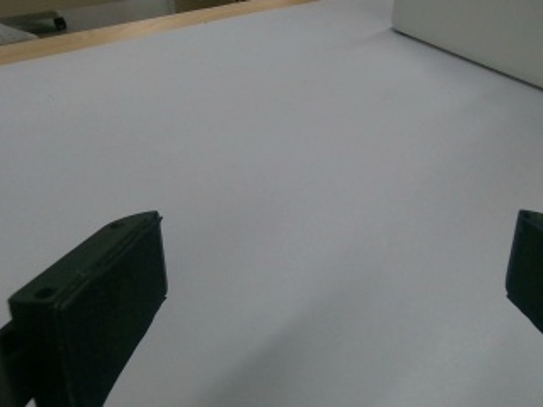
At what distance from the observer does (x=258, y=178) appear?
225 millimetres

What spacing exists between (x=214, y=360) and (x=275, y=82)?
0.237 m

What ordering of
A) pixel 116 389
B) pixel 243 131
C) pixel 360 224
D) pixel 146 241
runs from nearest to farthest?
pixel 146 241 → pixel 116 389 → pixel 360 224 → pixel 243 131

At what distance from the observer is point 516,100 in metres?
0.310

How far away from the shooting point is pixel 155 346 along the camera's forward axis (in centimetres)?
15.0

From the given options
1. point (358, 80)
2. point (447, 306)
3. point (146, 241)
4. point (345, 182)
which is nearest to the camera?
point (146, 241)

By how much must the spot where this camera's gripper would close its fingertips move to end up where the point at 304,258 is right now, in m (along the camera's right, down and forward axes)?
(-0.001, 0.020, 0.070)

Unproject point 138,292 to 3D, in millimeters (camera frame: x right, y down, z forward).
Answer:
(-28, 19, 79)

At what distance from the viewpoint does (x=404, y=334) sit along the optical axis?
0.507ft

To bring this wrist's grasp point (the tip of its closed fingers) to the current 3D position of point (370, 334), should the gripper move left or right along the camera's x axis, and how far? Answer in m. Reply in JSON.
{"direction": "right", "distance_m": 0.025}

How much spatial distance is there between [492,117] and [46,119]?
33.4cm

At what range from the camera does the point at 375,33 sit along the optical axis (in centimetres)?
40.6

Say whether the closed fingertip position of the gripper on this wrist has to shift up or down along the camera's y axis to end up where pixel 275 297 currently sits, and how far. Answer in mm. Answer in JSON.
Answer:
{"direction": "down", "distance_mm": 35}

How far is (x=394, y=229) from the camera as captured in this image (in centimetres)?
19.8

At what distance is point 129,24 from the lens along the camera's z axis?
1.427 feet

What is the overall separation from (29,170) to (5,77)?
128 millimetres

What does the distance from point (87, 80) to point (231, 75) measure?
0.114 meters

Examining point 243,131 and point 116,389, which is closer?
point 116,389

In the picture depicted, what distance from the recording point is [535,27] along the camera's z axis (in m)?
0.304

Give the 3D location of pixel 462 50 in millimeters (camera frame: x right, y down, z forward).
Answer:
(195, -157, 361)

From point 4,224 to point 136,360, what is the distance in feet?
0.349

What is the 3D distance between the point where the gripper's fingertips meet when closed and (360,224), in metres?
0.093

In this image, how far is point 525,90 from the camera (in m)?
0.325

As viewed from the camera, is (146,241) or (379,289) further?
(379,289)

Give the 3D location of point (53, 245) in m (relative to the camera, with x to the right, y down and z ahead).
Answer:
(-0.105, 0.020, 0.184)

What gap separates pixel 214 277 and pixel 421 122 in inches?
7.92

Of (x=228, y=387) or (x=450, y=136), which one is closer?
(x=228, y=387)
